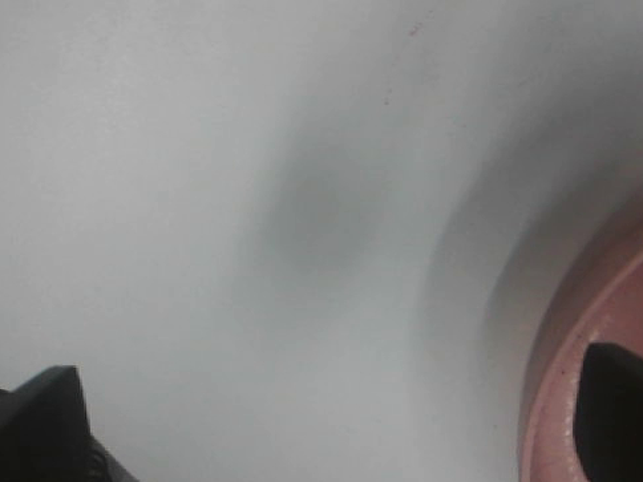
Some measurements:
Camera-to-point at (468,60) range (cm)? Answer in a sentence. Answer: The camera sees the point at (468,60) at a depth of 20.0 cm.
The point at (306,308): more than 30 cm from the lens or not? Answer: No
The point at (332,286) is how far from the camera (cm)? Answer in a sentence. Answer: The depth of the point at (332,286) is 22.1 cm.
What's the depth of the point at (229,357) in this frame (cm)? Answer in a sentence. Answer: The point at (229,357) has a depth from the camera of 22.8 cm.
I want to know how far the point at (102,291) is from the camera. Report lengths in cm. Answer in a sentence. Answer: The distance from the camera to the point at (102,291) is 22.1 cm.
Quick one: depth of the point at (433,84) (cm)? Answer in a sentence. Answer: Seen from the camera, the point at (433,84) lies at a depth of 20.2 cm.
